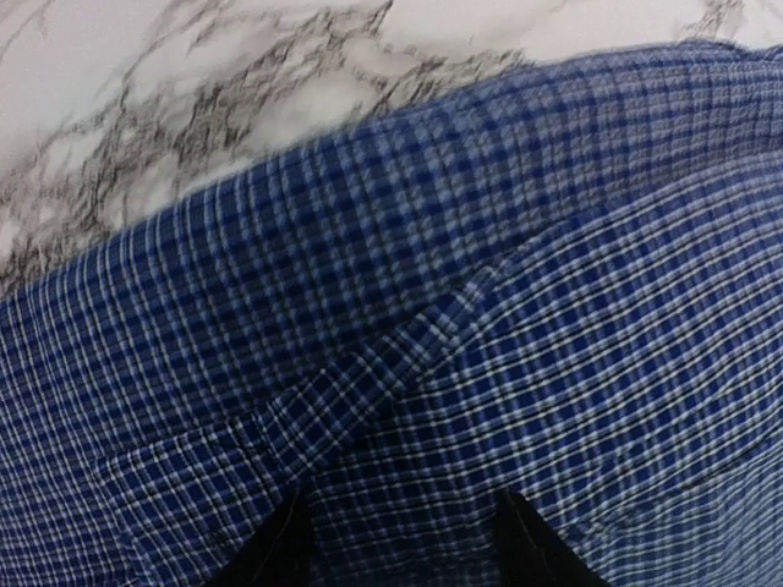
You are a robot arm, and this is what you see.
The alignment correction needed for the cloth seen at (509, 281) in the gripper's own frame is 2.5 centimetres right and 5.1 centimetres up.
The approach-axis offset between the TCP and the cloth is 2.7 centimetres.
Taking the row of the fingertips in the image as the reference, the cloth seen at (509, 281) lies above it.
